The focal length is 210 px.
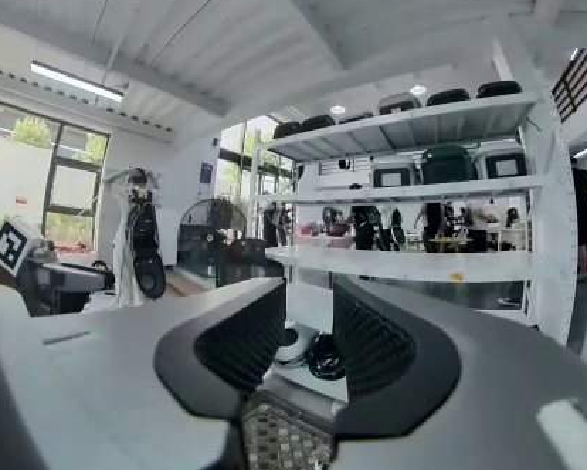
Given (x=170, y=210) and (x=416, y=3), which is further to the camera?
(x=170, y=210)

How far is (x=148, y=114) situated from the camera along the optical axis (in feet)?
9.572

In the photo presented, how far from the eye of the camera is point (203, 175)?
452.9 centimetres

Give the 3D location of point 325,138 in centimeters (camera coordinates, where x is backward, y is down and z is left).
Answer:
(-134.0, -65.3, -21.6)

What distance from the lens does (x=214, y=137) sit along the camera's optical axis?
181.74 inches

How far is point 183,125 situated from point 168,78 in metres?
1.640

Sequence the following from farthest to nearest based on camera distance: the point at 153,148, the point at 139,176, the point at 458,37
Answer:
1. the point at 153,148
2. the point at 139,176
3. the point at 458,37

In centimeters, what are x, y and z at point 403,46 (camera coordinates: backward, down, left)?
(-121.2, -157.0, -94.7)

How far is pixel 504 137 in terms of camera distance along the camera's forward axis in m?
0.975

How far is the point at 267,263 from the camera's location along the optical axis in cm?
139.2

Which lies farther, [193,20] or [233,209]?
[233,209]

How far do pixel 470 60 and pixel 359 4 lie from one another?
3.573 feet

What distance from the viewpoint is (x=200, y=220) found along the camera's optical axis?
4.461 meters

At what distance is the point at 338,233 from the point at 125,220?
2.720 m

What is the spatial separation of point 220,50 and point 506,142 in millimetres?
2460

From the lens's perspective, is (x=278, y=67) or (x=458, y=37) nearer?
(x=458, y=37)

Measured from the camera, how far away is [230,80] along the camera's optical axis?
2035 millimetres

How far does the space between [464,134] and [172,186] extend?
15.144 feet

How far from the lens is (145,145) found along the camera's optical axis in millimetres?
3398

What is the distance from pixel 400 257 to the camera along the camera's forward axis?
1303mm

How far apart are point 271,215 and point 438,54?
3869mm

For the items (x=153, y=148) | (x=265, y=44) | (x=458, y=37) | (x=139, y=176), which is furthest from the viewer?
(x=153, y=148)

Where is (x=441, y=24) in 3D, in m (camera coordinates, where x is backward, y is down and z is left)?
(-0.948, -1.652, -1.232)
